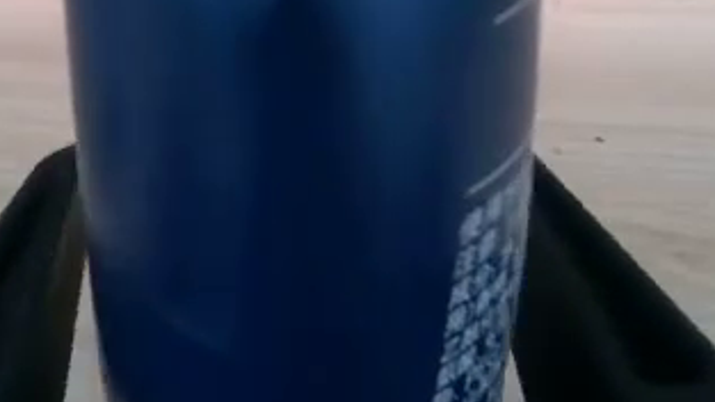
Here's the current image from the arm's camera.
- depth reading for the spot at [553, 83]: 31cm.
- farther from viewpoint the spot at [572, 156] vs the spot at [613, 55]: The spot at [613, 55].
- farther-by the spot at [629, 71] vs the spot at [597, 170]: 5cm.
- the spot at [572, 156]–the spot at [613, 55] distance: 8cm.
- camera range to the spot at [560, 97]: 30cm.
